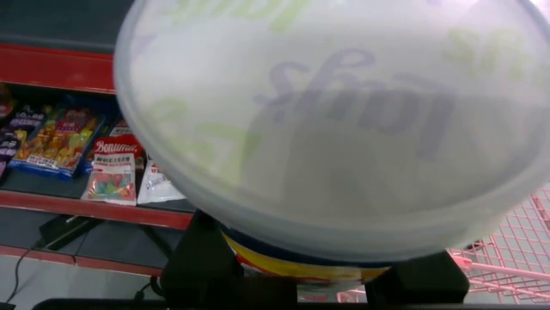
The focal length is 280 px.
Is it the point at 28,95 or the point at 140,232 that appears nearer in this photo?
the point at 28,95

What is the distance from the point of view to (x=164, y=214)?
0.64 m

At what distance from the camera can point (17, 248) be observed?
97.1cm

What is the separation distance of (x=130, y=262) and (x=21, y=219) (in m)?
0.45

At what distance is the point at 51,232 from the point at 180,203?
26.41 inches

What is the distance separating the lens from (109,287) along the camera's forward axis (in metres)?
1.00

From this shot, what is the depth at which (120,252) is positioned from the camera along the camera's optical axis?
96.9cm

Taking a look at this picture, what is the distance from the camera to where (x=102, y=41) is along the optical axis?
0.29m

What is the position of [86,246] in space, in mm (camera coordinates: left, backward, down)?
(652, -979, 318)

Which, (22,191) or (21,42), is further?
(22,191)

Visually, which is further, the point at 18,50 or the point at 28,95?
the point at 28,95

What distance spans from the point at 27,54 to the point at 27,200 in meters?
0.53

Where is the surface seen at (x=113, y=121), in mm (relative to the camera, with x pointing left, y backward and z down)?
(427, -747, -90)

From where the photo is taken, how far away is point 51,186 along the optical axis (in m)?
0.66

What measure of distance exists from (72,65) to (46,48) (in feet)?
0.10

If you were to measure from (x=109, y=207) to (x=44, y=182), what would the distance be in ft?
0.57

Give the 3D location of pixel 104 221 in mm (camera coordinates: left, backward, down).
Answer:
(614, -1022, 240)

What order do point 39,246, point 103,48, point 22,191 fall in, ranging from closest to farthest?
point 103,48 → point 22,191 → point 39,246

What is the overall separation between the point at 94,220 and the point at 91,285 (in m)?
0.23

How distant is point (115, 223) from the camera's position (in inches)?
40.08

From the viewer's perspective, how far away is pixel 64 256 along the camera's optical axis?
0.97 m

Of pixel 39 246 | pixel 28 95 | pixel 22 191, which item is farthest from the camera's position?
pixel 39 246

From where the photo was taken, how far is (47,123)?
28.35 inches
